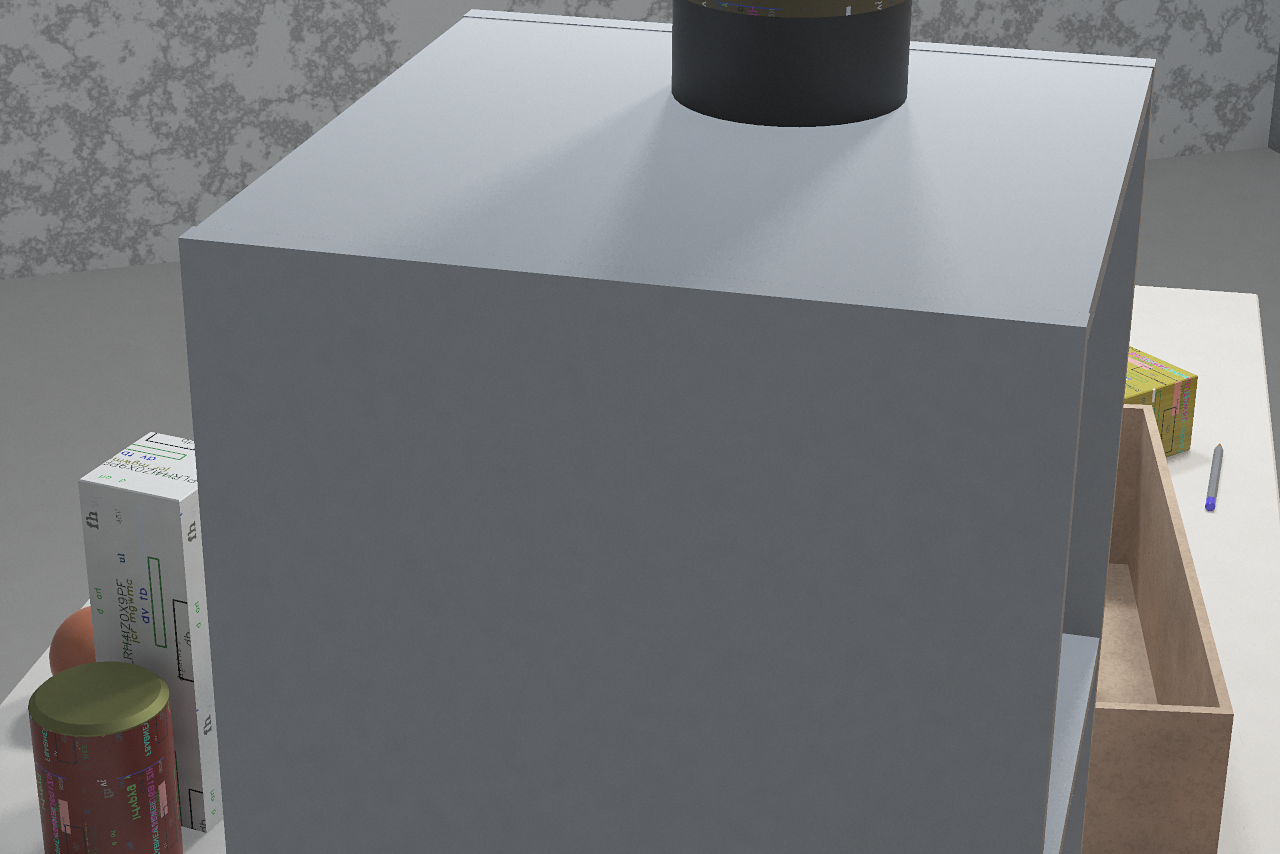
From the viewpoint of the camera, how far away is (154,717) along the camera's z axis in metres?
1.289

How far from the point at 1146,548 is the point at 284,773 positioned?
0.873m

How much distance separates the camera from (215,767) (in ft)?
4.504

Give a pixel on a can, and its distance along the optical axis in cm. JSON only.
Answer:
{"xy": [105, 761], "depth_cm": 127.9}

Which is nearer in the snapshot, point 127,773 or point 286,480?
point 286,480

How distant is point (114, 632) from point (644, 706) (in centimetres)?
62.9

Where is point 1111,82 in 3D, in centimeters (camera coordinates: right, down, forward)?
(17.9, -13.1, 92.6)

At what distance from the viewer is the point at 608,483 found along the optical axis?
2.489ft

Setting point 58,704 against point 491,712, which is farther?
point 58,704

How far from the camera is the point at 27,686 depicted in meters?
1.524

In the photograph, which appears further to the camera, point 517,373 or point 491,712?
point 491,712

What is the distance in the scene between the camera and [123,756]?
1.282m

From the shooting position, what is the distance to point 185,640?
4.351ft

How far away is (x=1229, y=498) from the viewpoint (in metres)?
1.776

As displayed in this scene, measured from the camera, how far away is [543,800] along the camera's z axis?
813 millimetres

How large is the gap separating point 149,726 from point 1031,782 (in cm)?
65.0

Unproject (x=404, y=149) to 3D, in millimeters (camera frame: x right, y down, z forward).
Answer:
(-82, -96, 847)

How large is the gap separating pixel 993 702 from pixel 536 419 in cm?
16.6
